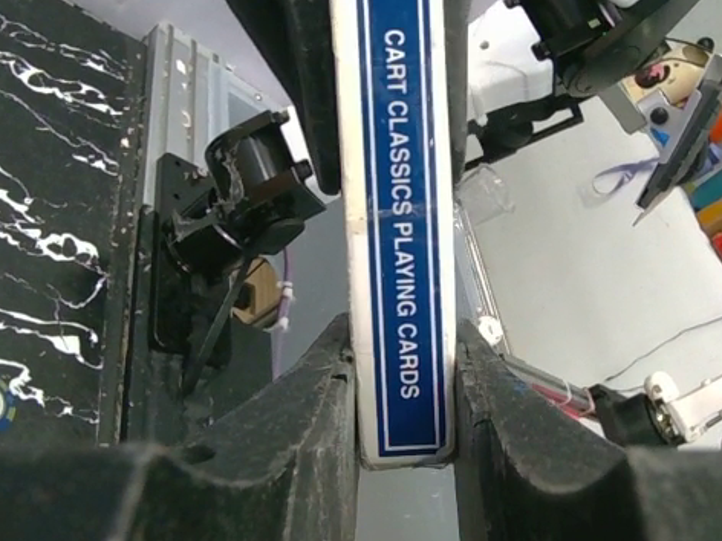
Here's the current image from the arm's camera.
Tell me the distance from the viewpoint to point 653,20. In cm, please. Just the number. 40.8
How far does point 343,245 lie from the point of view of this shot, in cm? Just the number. 70.8
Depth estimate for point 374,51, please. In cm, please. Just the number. 10.9
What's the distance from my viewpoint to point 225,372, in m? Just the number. 0.541
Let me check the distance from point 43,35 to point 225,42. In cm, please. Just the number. 21.3
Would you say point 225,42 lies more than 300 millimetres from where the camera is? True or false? true
